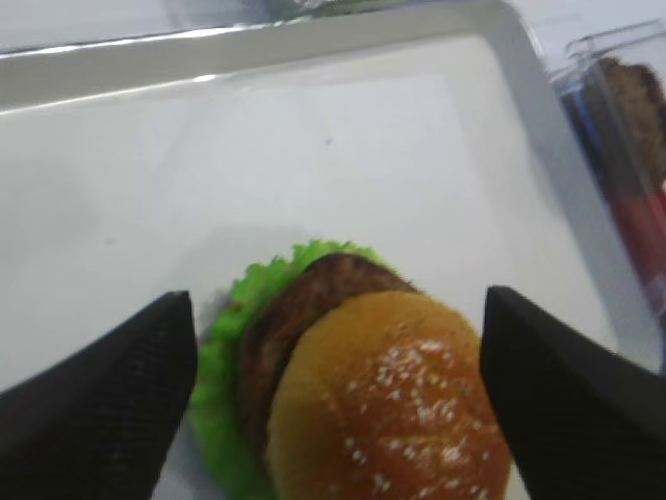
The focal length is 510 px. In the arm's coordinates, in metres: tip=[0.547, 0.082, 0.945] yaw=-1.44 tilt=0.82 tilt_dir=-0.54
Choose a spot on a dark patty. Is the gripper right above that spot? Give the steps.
Dark patty: pixel (302, 302)
Spot straight below the gripper: (224, 346)
Error right in the picture ~ 0.020 m
Error up in the picture ~ 0.015 m
Picture right, in the arm's axes = (cos(yaw), sin(yaw)) = (cos(-1.44), sin(-1.44)) = (0.130, -0.991)
Picture up, in the arm's axes = (-sin(yaw), cos(yaw)) = (0.991, 0.130)
Move = error right * picture right + error up * picture up = 0.020 * (0.130, -0.991) + 0.015 * (0.991, 0.130) = (0.017, -0.018) m
New position = tip + move = (0.547, 0.082) + (0.017, -0.018) = (0.564, 0.064) m
Distance to move = sqrt(0.017**2 + (-0.018)**2) = 0.025 m
Lined up (within 0.02 m)? 0.025 >= 0.02, so no
